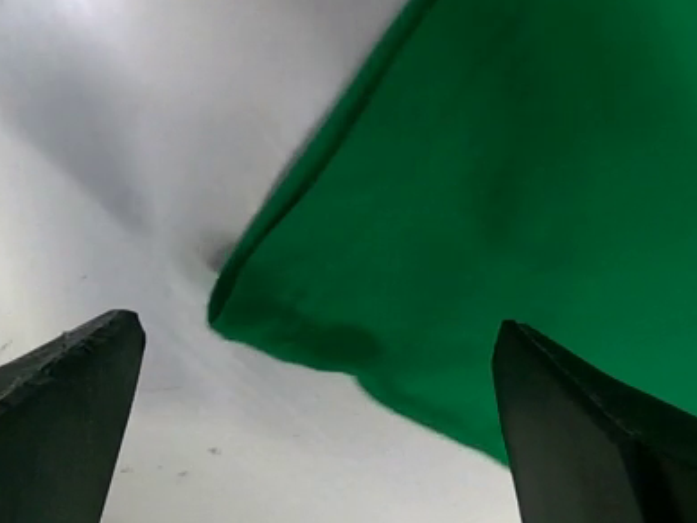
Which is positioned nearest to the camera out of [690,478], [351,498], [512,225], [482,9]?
[690,478]

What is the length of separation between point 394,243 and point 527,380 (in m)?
0.052

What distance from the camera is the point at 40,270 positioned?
16.8cm

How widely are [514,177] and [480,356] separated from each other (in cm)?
5.4

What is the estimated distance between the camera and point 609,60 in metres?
0.139

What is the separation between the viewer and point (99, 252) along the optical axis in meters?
0.165

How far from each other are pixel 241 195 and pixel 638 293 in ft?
0.331

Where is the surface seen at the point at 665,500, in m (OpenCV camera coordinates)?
(0.032, 0.024, 0.072)

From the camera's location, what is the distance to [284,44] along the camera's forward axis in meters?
0.136

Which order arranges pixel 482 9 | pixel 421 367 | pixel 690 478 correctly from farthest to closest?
pixel 421 367
pixel 482 9
pixel 690 478

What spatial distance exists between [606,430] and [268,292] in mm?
98

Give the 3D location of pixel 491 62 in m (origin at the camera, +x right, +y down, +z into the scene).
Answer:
(0.028, -0.039, 0.139)

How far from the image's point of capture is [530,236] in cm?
16.5

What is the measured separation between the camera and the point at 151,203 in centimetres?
15.7

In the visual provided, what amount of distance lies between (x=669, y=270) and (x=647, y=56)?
0.188 ft

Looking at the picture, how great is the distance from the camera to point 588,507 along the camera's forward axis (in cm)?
9.4

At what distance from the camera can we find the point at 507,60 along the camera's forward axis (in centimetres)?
13.9

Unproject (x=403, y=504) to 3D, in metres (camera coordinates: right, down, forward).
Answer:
(0.018, 0.079, 0.231)

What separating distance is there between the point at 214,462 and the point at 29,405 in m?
0.124

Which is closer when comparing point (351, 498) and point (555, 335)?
point (555, 335)

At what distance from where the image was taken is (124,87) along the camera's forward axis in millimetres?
140

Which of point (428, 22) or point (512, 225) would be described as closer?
point (428, 22)

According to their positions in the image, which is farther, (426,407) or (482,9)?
(426,407)
